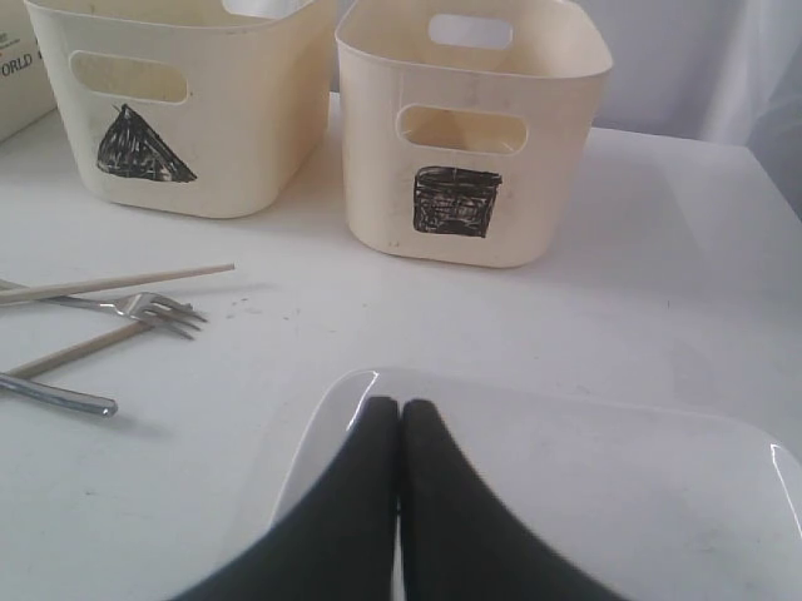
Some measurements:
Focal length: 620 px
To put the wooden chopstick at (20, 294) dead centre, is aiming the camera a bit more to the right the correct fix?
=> no
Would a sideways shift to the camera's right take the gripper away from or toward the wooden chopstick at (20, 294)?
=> away from
